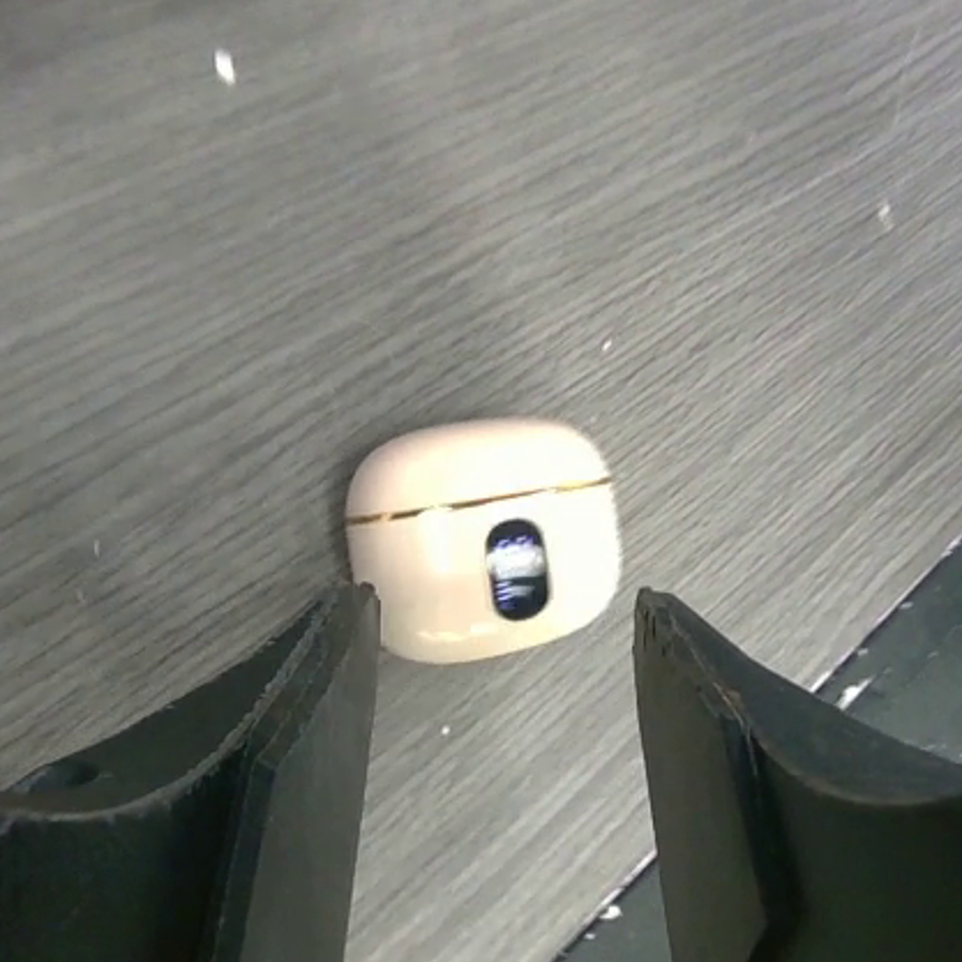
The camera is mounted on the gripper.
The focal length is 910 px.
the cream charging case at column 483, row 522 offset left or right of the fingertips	0.5 centimeters to the left.
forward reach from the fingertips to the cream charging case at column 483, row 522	2.0 centimeters.
